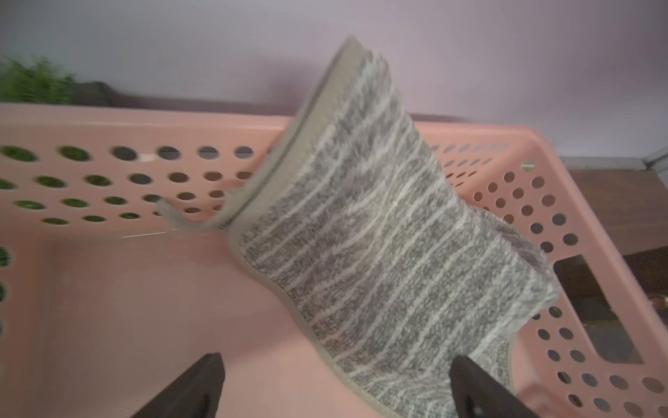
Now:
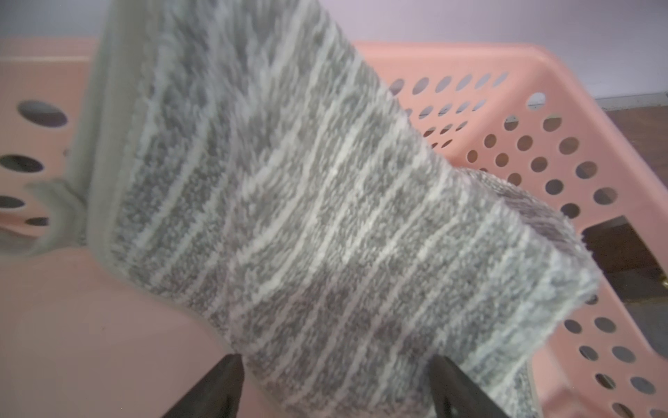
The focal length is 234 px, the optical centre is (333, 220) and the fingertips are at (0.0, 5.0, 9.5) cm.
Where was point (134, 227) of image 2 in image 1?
[267, 222]
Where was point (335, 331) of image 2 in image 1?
[381, 312]
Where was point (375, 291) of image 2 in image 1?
[411, 289]
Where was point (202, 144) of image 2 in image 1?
[327, 179]
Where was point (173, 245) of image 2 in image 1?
[282, 236]
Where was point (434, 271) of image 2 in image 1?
[455, 278]
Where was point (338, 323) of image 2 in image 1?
[383, 307]
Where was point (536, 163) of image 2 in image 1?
[525, 209]
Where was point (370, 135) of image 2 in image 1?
[421, 184]
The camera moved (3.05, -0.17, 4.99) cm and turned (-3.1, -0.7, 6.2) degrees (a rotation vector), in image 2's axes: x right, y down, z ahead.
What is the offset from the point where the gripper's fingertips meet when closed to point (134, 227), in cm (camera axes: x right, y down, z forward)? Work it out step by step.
Same point in image 1: (267, 222)
Lens distortion: small
Without the rotation = (267, 222) rotated by (3.1, 0.7, -6.2) degrees = (270, 216)
Shift in x = 270 - 134 = 136 px
Pixels from centre = 270 - 333 = -63 px
Depth = (focal length * move right - pixels from centre * move ahead) / shift = (234 * 3.05 - (-63) * 4.99) / 136 = (713.7 - (-314.37)) / 136 = 1028.07 / 136 = 7.6 cm
Right of the camera = (x - centre x) * depth / focal length = (134 - 333) * 7.6 / 234 = -6.5 cm
Down from the camera = (y - centre y) * depth / focal length = (227 - 220) * 7.6 / 234 = 0.2 cm
From the fingertips = (right, down, depth) - fingertips = (-6.5, 0.2, 7.6) - (0.0, 5.0, 9.5) = (-6.5, -4.8, -1.9) cm
Would the fingertips close on that exact spot? no
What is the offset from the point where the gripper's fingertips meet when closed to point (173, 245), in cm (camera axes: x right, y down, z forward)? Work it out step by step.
Same point in image 1: (282, 236)
Lens distortion: small
Without the rotation = (282, 236) rotated by (3.1, 0.7, -6.2) degrees = (286, 229)
Shift in x = 286 - 173 = 113 px
Pixels from centre = 286 - 333 = -47 px
Depth = (focal length * move right - pixels from centre * move ahead) / shift = (234 * 3.05 - (-47) * 4.99) / 113 = (713.7 - (-234.53)) / 113 = 948.23 / 113 = 8.4 cm
Right of the camera = (x - centre x) * depth / focal length = (173 - 333) * 8.4 / 234 = -5.7 cm
Down from the camera = (y - centre y) * depth / focal length = (245 - 220) * 8.4 / 234 = 0.9 cm
From the fingertips = (right, down, depth) - fingertips = (-5.7, 0.9, 8.4) - (0.0, 5.0, 9.5) = (-5.7, -4.1, -1.1) cm
Would the fingertips close on that exact spot? no
